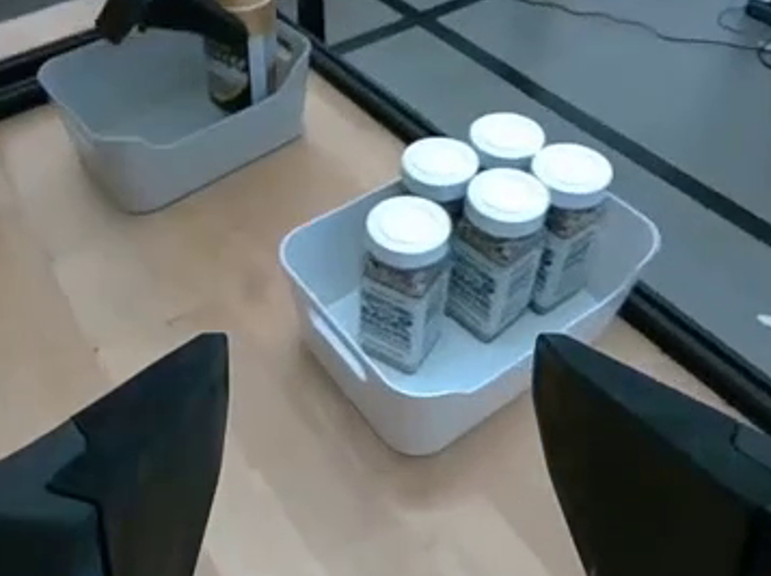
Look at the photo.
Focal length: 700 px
**Question:** What lateral offset separates the white tray at pixel (424,406) from the gripper's fingertips?
Options: 0.044m to the right | 0.044m to the left
**Answer:** 0.044m to the right

**Question:** How much farther forward along the tool axis is the white-capped jar at pixel (506,199) than the fingertips?
Options: 0.562m | 0.135m | 0.066m | 0.275m
**Answer:** 0.275m

**Question:** Vertical offset of the white tray at pixel (424,406) w.r.t. gripper axis, tool frame.
Options: 0.146m up | 0.146m down
**Answer:** 0.146m down

**Question:** distance from camera to the white tray at pixel (424,406)?
Options: 0.705m | 0.350m | 1.422m
**Answer:** 0.350m

